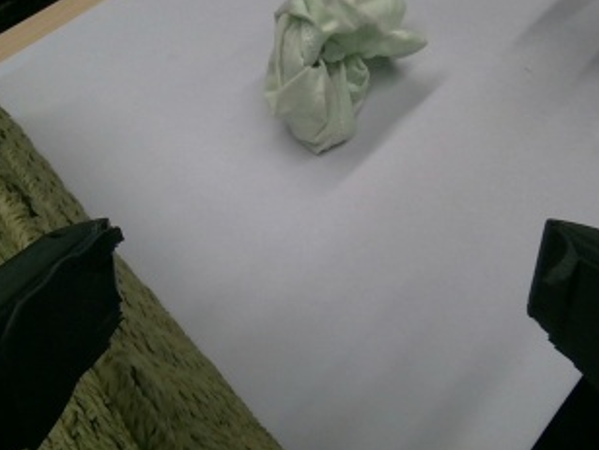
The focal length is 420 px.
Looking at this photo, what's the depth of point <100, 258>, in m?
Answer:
0.082 m
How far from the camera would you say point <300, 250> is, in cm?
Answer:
23.8 cm
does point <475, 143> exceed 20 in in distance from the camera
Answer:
no
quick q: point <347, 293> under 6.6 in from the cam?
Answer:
no
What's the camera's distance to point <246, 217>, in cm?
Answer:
25.5 cm
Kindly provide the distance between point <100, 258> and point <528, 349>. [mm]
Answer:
191 mm
